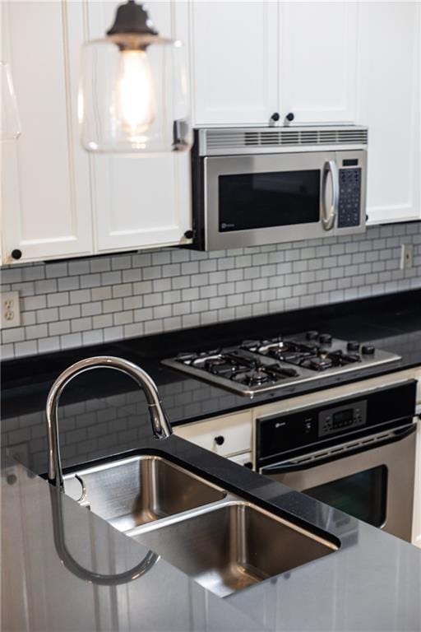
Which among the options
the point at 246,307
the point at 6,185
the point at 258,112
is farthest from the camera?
the point at 246,307

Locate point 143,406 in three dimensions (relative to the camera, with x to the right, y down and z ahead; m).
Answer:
(-0.21, 0.28, 2.70)

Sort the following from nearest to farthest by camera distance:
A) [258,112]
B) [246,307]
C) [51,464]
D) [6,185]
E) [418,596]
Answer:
[418,596]
[51,464]
[6,185]
[258,112]
[246,307]

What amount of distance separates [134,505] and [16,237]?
85cm

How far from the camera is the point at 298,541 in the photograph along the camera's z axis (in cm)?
180

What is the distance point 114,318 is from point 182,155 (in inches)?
28.6

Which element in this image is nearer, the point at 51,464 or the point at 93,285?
the point at 51,464

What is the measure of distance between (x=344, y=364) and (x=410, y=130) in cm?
105

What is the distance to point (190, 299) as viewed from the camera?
3.43 m

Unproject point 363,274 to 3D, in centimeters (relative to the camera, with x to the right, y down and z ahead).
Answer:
(70, -19, 401)

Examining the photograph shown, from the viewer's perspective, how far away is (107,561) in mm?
1597

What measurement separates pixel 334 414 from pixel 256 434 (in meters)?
0.33

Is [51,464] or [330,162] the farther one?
[330,162]

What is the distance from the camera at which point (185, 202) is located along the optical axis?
2906 mm

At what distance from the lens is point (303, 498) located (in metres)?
1.92

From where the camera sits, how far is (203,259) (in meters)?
3.44

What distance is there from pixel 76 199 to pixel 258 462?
102cm

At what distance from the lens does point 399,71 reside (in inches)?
134

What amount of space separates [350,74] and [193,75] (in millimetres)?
725

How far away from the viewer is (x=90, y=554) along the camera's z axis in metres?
1.63

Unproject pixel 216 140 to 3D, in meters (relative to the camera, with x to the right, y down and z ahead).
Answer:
(0.02, -0.58, 2.87)

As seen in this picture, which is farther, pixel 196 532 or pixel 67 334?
pixel 67 334

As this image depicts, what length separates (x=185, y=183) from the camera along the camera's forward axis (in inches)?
114
